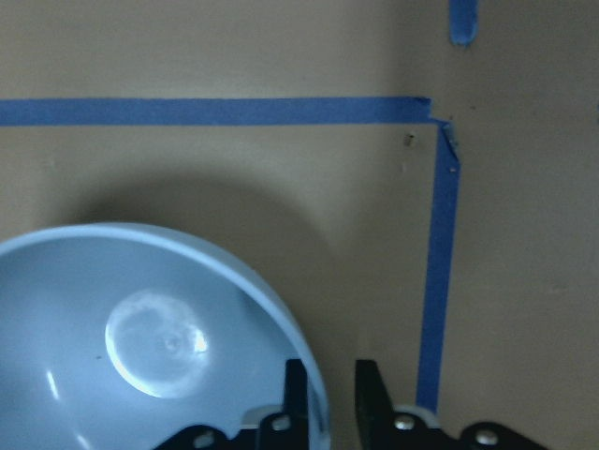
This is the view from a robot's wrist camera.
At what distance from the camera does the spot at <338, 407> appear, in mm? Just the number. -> 198
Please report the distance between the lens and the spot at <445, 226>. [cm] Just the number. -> 17.4
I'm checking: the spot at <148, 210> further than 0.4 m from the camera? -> No
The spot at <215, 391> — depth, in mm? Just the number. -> 185
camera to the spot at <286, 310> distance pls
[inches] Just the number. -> 6.8
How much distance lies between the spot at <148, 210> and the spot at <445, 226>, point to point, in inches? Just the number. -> 4.7
